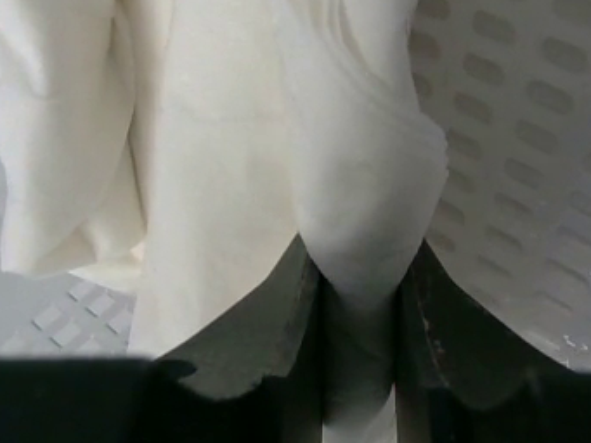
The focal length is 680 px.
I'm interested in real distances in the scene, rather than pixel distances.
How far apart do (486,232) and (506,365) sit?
7.8 centimetres

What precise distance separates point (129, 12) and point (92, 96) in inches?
0.83

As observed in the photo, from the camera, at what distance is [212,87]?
0.14m

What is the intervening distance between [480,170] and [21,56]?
102 millimetres

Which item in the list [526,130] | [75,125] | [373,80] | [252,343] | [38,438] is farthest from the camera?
[75,125]

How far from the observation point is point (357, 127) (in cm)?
11.0

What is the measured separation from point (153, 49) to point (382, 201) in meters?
0.08

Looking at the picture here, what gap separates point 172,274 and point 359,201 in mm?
75

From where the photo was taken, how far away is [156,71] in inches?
6.45

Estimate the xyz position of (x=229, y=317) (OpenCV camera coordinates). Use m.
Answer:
(-0.009, 0.013, 0.096)

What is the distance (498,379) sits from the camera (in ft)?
0.23

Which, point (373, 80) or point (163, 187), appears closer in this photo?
point (373, 80)

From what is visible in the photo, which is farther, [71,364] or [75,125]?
[75,125]

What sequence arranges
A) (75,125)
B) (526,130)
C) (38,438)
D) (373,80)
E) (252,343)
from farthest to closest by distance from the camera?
(75,125) > (526,130) > (373,80) > (252,343) > (38,438)

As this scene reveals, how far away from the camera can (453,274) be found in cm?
16.4

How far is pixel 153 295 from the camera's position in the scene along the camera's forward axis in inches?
7.25

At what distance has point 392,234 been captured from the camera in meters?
0.12

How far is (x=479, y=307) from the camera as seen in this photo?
0.314ft

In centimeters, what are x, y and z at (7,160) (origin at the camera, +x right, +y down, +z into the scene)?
(-6.7, -1.5, 16.4)

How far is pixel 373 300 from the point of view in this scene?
0.12 m

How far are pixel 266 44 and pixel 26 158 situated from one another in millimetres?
66

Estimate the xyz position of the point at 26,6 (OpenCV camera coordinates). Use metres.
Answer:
(-0.055, -0.045, 0.143)
